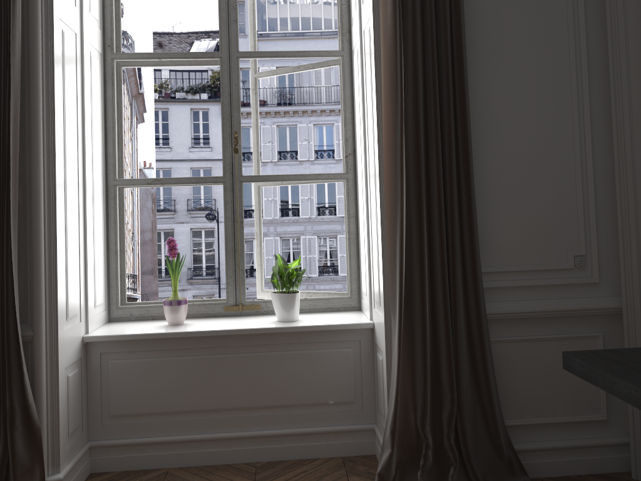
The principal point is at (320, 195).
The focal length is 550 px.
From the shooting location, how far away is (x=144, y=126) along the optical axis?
5.93m

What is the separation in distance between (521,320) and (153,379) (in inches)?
73.1

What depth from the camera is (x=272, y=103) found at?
243 inches

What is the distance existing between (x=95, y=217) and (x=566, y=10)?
264 cm

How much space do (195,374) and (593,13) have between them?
8.86 ft

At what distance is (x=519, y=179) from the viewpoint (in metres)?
2.67

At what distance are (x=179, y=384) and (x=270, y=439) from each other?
0.55m

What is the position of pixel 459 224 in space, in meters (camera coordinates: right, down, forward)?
(0.64, 0.13, 2.54)

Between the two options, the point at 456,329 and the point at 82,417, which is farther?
the point at 82,417

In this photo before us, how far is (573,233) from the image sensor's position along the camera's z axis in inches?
105

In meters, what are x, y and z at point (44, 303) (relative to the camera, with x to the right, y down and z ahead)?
(-1.22, 0.48, 2.45)

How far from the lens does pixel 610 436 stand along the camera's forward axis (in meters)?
2.64

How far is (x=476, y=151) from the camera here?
2.66 m

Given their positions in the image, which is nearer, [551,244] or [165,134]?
[551,244]

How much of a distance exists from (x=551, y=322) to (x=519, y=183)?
2.24ft

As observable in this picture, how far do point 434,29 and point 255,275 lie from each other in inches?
162

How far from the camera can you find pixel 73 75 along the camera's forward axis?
2759 mm

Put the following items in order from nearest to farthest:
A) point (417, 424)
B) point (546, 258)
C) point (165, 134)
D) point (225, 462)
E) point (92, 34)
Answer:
1. point (417, 424)
2. point (546, 258)
3. point (225, 462)
4. point (92, 34)
5. point (165, 134)

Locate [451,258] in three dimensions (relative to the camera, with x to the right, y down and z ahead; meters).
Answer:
(0.58, 0.28, 2.46)

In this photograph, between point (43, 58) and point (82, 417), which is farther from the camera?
point (82, 417)

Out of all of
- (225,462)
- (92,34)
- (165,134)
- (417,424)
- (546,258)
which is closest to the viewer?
(417,424)

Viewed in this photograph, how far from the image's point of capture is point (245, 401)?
113 inches

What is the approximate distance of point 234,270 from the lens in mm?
3203
